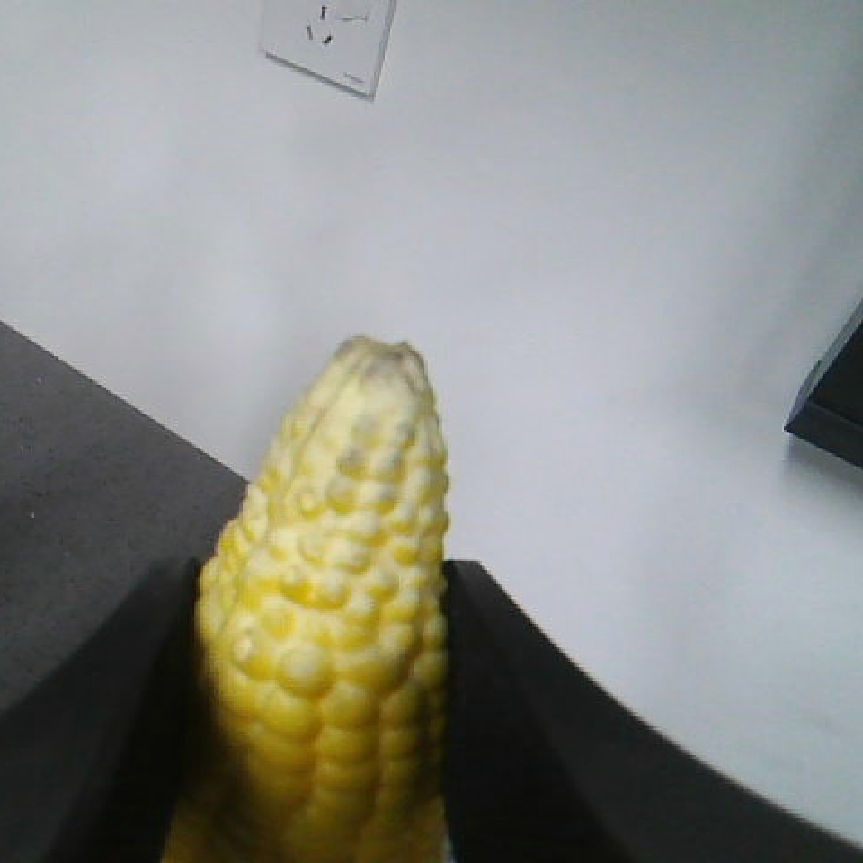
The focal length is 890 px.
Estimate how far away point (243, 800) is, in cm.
10.3
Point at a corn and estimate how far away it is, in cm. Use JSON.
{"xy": [319, 723], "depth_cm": 9.9}
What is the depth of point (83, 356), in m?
0.85
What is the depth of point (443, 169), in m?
0.58
